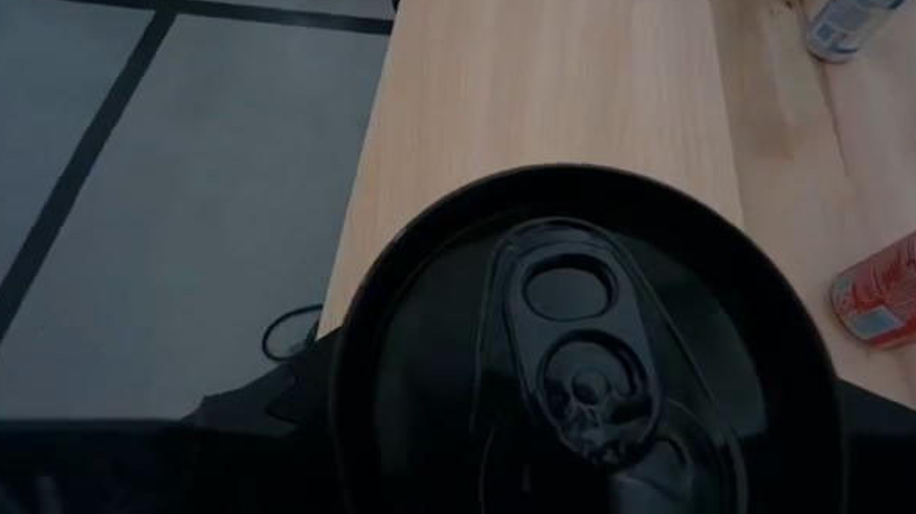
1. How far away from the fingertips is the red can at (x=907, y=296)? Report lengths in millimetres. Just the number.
339
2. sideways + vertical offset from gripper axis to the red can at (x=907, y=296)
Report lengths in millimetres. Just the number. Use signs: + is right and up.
262, -90
